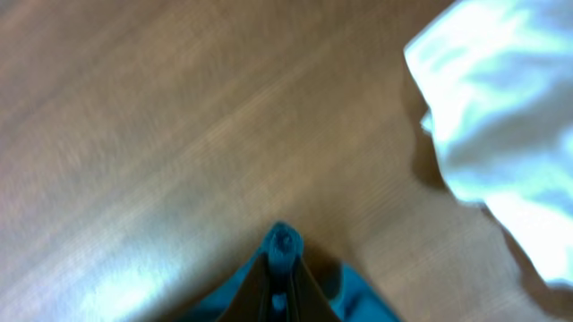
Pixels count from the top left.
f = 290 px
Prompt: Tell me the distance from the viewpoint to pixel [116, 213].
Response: 25.1 centimetres, roughly.

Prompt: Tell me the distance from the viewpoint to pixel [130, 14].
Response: 26.4 centimetres, roughly.

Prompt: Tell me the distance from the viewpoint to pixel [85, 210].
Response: 25.7 centimetres, roughly.

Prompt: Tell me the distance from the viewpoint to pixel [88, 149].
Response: 26.1 centimetres, roughly.

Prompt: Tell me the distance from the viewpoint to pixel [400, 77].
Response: 21.9 centimetres, roughly.

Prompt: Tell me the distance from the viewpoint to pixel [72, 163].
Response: 26.3 centimetres, roughly.

